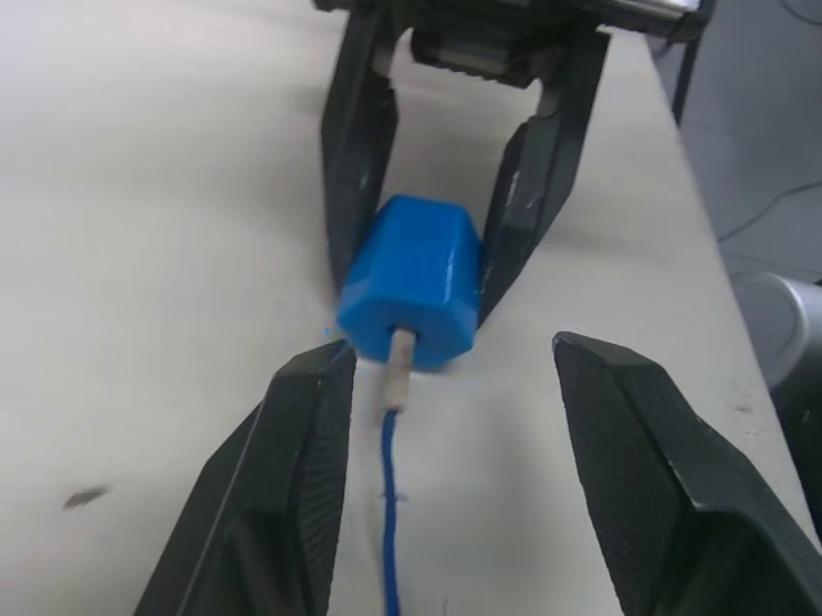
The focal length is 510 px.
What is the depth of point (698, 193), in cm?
18.5
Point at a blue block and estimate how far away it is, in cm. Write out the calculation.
Location: (415, 270)
Opposite edges: (350, 270), (478, 292)
Span in the image = sqrt((478 - 350)^2 + (292 - 270)^2) = 130 px
Physical span: about 3.0 cm
Depth = focal length * physical span / span in the image = 510 * 3.0 / 130 = 11.8 cm
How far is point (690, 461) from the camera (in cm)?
6.0
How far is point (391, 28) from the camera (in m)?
0.126
